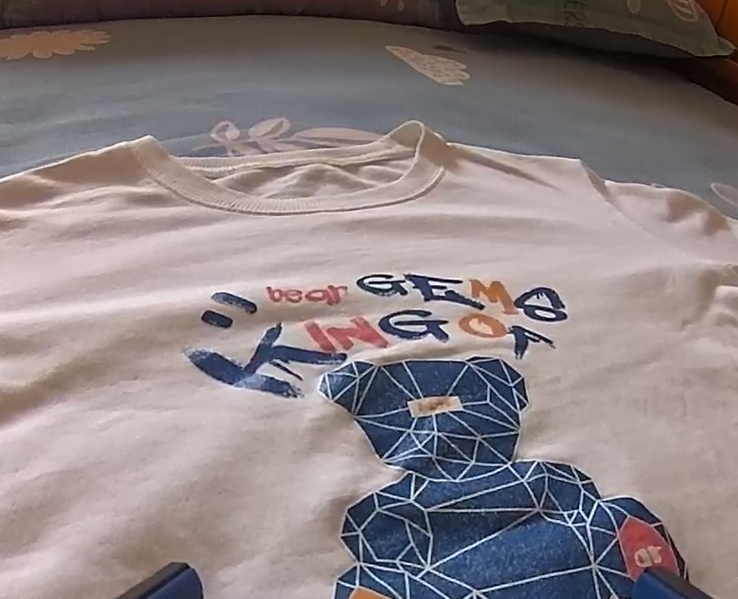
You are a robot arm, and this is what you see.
A string stretched from pixel x=83, y=509 to pixel x=476, y=592 would measure 11 centimeters.
From pixel x=421, y=95 to pixel x=274, y=547 it is 44 centimeters.
A straight line from pixel x=87, y=598 to pixel x=591, y=452 would be 16 centimeters long.
